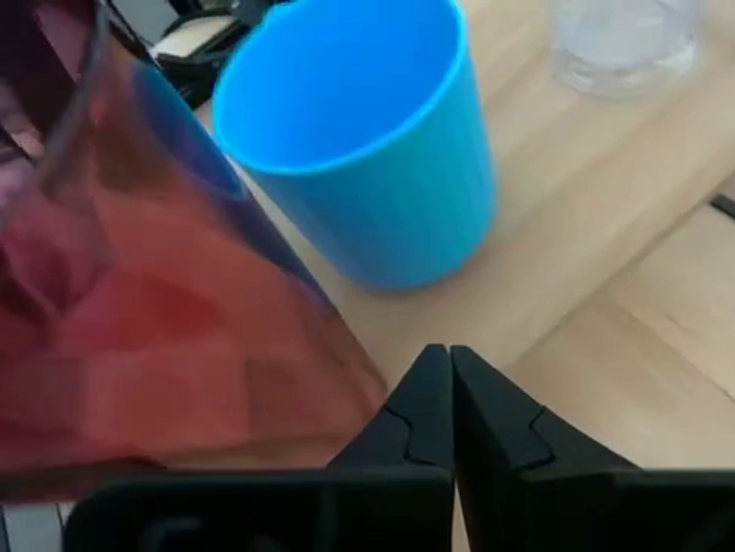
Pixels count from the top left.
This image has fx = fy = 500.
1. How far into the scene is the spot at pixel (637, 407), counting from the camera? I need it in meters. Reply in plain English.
From the lens, the spot at pixel (637, 407) is about 0.286 m away.
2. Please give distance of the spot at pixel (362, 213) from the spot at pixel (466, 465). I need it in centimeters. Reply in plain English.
The actual distance between the spot at pixel (362, 213) and the spot at pixel (466, 465) is close to 8.8 cm.
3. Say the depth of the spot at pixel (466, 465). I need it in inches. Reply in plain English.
The range from the camera to the spot at pixel (466, 465) is 3.3 in.
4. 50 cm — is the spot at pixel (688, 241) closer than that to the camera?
yes
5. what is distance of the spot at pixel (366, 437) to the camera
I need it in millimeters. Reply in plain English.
The spot at pixel (366, 437) is at a depth of 66 mm.
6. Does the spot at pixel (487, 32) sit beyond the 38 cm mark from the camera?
no
